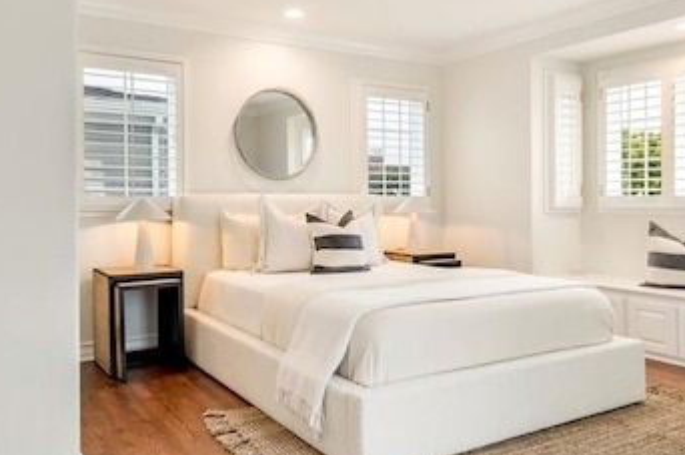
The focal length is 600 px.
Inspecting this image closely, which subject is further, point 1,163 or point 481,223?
point 481,223

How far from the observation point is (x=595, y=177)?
535cm

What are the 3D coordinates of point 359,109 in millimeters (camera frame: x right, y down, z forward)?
(136, -1062, 5303)

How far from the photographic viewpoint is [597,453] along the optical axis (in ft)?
9.02

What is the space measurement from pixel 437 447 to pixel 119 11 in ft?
11.4

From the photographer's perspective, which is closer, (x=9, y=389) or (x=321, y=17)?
(x=9, y=389)

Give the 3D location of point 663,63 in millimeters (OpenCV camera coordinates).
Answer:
(2494, -1298, 4838)

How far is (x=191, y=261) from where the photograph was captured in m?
4.21

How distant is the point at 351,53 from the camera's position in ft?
17.2

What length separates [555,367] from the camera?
9.85ft

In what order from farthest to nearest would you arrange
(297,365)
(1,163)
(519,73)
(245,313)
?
(519,73)
(245,313)
(297,365)
(1,163)

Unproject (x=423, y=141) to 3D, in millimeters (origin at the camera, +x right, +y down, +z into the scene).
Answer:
(762, -841, 5804)

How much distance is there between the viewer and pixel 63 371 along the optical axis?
7.27 feet

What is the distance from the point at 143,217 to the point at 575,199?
3.65 metres

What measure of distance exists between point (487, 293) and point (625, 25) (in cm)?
257

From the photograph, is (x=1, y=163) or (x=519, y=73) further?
(x=519, y=73)

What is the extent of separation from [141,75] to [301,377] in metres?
2.67

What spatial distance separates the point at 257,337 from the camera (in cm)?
340

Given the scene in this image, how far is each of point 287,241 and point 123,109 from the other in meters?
1.52

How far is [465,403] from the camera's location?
2.68 metres

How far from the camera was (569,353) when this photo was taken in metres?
3.10

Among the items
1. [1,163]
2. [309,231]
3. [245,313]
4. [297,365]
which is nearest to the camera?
[1,163]

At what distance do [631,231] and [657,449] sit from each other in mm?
2672
